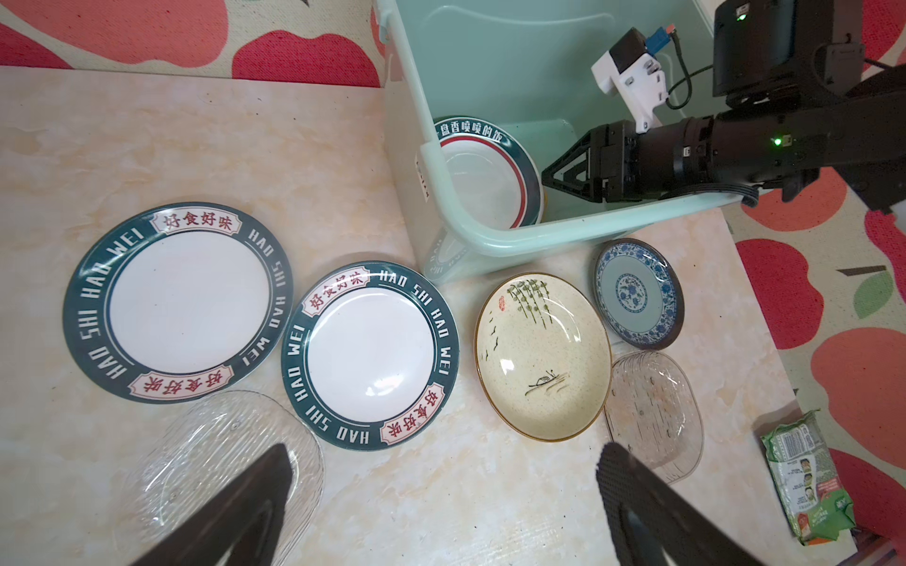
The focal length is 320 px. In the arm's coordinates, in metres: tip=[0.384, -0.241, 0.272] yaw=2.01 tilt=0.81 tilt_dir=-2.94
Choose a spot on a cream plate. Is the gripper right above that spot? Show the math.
Cream plate: pixel (541, 355)
Going straight down, the gripper lands at: (382, 409)
Gap right in the picture: about 0.191 m
Gap up in the picture: about 0.055 m
Picture right, in the arm's axes = (cos(yaw), sin(yaw)) = (cos(2.01), sin(2.01)) = (-0.425, 0.905)
Picture up, in the arm's axes = (-sin(yaw), cos(yaw)) = (-0.905, -0.425)
Move = gap right * picture right + gap up * picture up = 0.191 * (-0.425, 0.905) + 0.055 * (-0.905, -0.425) = (-0.131, 0.149) m
Goal = tip + move = (0.384, -0.241) + (-0.131, 0.149) = (0.253, -0.092) m
Length of the move = sqrt((-0.131)^2 + 0.149^2) = 0.198 m
Lined up (within 0.02 m)? 0.198 >= 0.02, so no
